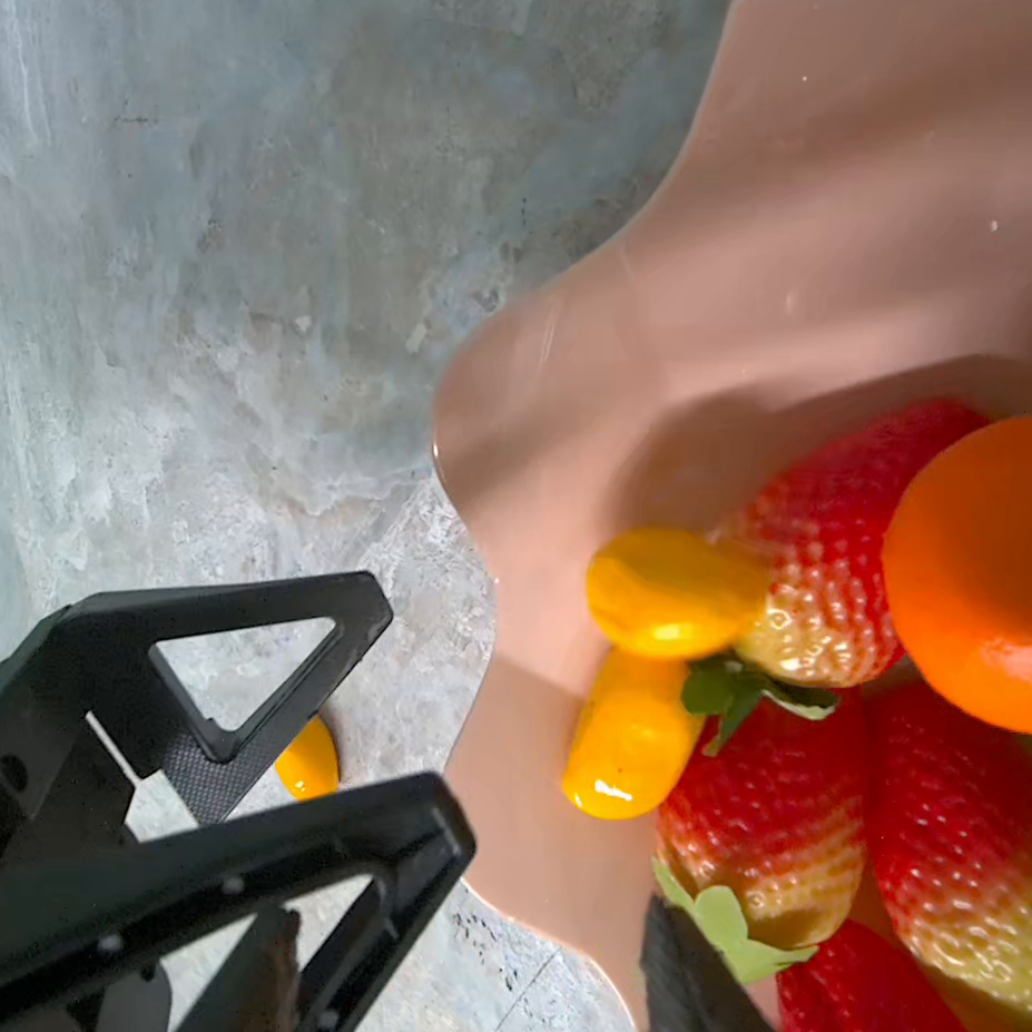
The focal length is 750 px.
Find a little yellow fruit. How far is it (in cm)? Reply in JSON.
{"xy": [631, 745], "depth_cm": 16.0}
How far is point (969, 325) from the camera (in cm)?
13.6
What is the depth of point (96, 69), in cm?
32.0
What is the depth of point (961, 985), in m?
0.139
